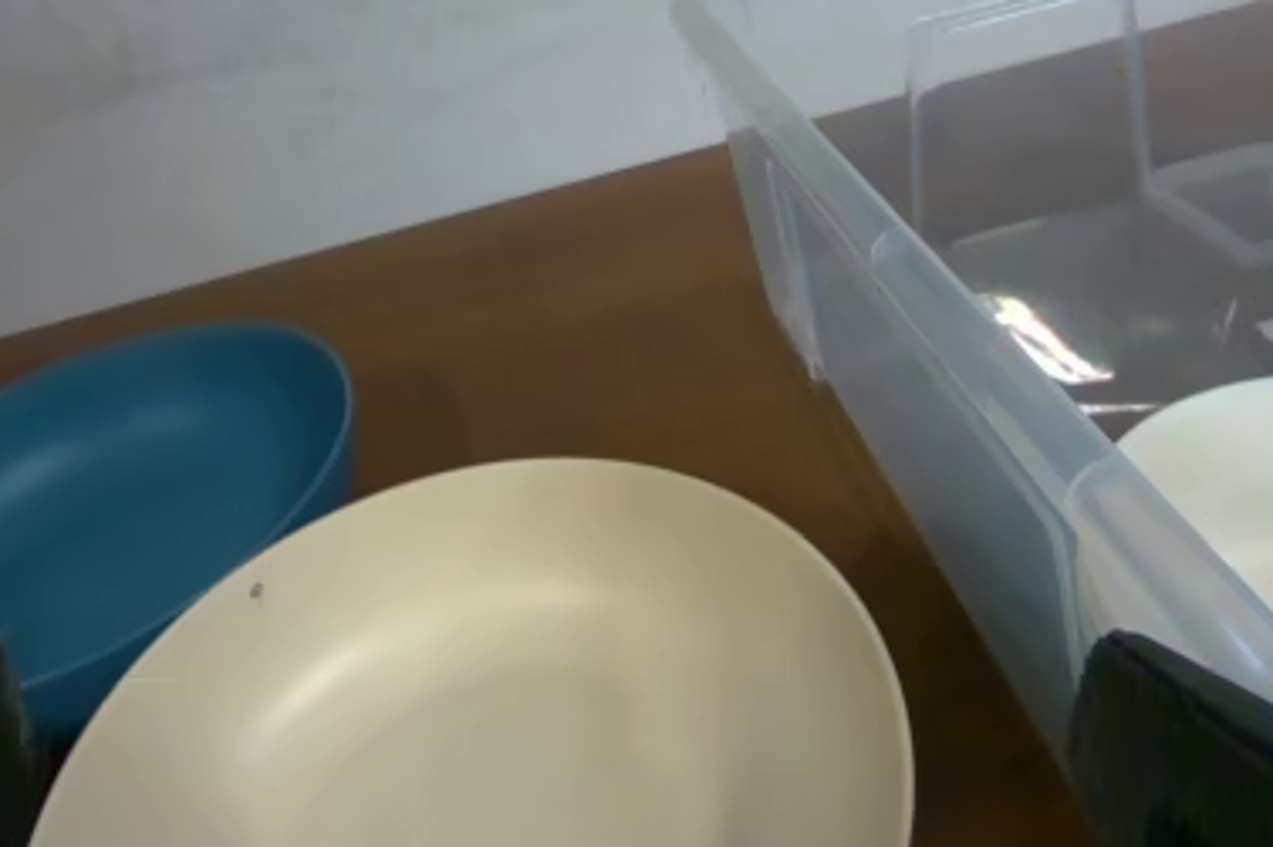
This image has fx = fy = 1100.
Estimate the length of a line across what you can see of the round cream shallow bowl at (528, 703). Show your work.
True span ≈ 19.5 cm
Edges: (116, 688), (896, 688)
Span in pixels = 896 - 116 = 780 px
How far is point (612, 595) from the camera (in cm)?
32.0
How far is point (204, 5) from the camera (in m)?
0.551
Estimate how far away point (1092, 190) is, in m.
0.476
